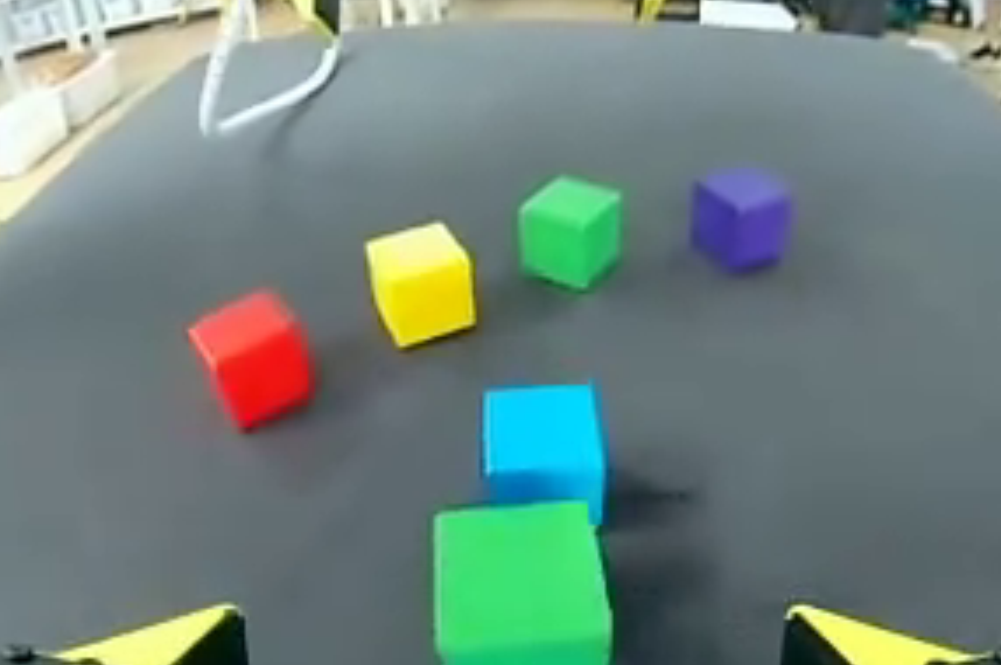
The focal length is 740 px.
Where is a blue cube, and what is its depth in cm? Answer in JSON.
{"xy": [537, 435], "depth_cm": 19.3}
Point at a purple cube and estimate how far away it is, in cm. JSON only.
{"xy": [740, 211], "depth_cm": 28.2}
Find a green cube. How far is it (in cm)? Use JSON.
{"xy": [523, 610], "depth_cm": 12.2}
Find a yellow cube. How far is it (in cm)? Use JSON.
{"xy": [421, 264], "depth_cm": 25.7}
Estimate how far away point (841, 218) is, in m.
0.33
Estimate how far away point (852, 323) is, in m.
0.27
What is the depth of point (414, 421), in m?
0.24
